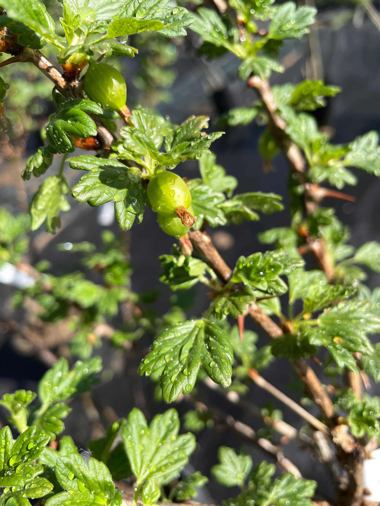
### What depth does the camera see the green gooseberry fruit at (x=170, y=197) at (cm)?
10.8

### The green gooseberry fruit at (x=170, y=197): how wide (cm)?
0.9

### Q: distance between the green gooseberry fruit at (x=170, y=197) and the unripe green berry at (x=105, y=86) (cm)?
2.9

